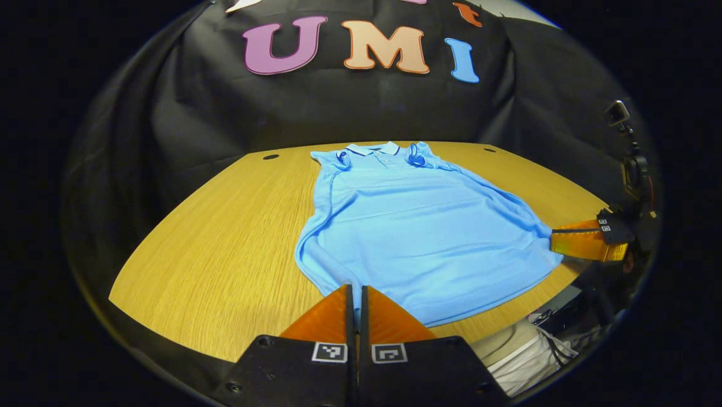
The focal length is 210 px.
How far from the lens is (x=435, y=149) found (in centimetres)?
61.3

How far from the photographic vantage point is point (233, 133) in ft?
1.90

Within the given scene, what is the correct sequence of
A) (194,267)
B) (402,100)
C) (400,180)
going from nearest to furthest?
(194,267)
(400,180)
(402,100)

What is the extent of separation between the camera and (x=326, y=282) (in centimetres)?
15.7

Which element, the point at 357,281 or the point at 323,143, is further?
the point at 323,143

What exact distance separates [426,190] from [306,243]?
21.2 cm

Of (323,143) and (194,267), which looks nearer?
(194,267)

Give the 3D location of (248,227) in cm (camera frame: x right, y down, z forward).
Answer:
(-14.8, 3.5, 23.5)

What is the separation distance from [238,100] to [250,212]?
22.00 inches

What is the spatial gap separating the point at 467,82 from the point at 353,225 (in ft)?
2.79

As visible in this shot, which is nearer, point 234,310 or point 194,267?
point 234,310

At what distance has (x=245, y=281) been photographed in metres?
0.15

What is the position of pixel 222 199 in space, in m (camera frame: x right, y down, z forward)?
(-0.258, -0.012, 0.313)

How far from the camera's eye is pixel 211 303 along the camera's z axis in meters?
0.12

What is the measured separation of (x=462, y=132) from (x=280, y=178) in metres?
0.75

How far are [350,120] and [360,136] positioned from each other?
76 mm

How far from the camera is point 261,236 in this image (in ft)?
0.71

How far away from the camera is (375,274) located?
16.7cm

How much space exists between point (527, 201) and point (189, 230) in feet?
1.87

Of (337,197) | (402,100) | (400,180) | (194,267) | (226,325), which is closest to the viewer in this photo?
(226,325)

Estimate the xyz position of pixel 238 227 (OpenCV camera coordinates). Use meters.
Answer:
(-0.165, 0.035, 0.233)

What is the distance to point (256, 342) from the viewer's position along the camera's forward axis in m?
0.06

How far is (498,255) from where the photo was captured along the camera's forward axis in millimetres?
170
